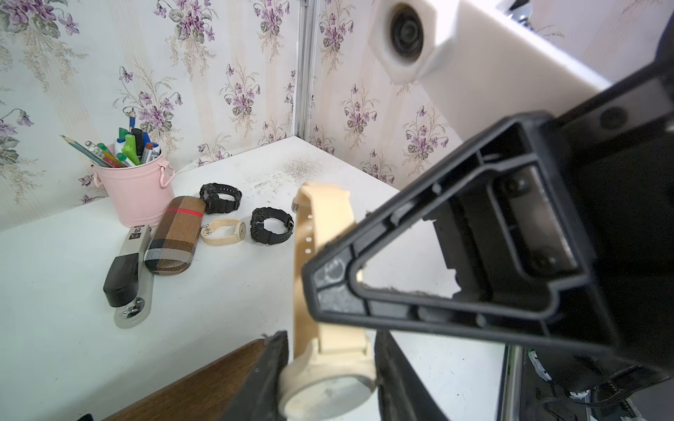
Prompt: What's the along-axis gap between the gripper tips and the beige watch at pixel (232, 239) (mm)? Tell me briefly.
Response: 285 mm forward.

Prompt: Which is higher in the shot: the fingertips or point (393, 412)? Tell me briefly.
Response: In the shot, the fingertips appear higher than point (393, 412).

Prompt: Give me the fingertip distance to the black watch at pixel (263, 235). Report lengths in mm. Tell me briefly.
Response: Roughly 344 mm.

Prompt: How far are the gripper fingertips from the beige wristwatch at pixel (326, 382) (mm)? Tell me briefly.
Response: About 27 mm.

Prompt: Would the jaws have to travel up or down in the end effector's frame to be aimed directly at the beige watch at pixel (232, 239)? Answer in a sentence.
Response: It's down in the gripper's frame.

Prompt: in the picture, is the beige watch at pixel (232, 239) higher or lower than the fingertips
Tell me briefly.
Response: The beige watch at pixel (232, 239) is higher in the picture.

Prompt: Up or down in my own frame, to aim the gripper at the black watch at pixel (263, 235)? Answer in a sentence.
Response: Move the gripper down.

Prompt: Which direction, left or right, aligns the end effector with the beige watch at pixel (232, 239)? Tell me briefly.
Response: Left for the beige watch at pixel (232, 239).

